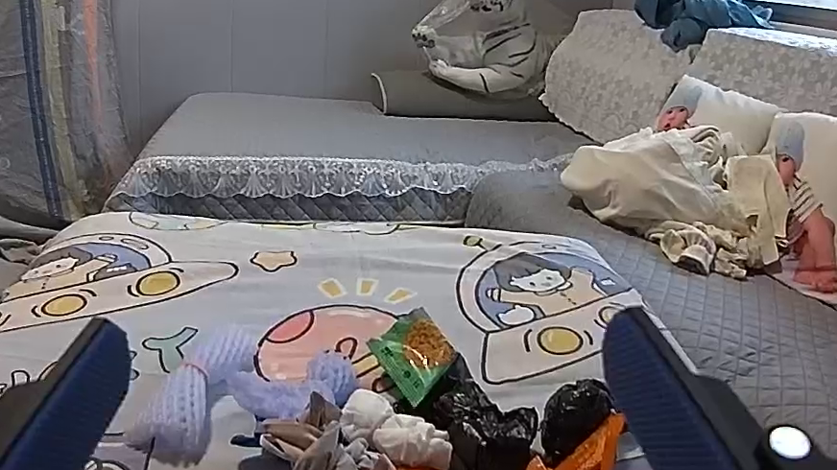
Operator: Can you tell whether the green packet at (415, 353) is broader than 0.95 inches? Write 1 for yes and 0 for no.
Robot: 1
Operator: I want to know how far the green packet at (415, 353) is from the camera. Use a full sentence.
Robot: From the lens, the green packet at (415, 353) is about 46.6 centimetres away.
